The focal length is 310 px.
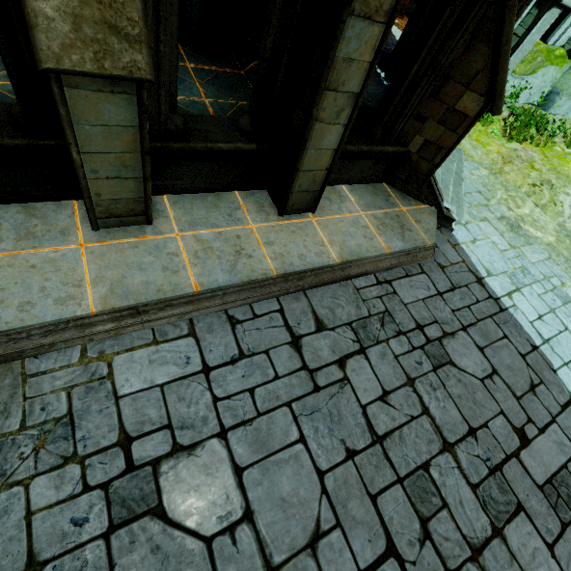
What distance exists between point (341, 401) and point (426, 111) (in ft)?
16.7

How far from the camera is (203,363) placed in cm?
371

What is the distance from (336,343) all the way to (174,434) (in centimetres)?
233

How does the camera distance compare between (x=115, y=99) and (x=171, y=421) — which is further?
(x=171, y=421)

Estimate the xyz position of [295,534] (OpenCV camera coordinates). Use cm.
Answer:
(10, 246, 310)

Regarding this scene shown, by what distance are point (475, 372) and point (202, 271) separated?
14.7 ft

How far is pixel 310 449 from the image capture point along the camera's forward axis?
3.56m

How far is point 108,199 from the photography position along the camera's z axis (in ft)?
11.8

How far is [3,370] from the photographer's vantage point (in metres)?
3.07

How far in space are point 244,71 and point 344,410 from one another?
21.5ft

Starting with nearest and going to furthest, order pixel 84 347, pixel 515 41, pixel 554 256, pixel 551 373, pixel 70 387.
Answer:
pixel 70 387 < pixel 84 347 < pixel 551 373 < pixel 554 256 < pixel 515 41

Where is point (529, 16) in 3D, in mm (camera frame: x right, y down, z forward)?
(7249, -8005, 9030)

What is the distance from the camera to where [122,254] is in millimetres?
3811

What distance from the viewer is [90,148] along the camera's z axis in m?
3.01

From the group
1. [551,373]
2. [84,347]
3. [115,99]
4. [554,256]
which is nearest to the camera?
[115,99]

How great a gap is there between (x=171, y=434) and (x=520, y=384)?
535 centimetres

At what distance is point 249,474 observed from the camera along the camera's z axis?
3.25 m

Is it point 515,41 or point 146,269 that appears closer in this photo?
point 146,269

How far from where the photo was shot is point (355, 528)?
3.28m

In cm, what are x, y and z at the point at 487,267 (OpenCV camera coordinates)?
(432, -39, 659)

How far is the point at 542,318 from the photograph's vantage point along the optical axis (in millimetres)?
6210

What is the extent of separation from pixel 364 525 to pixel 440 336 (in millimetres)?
3014

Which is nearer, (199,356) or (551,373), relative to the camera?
(199,356)
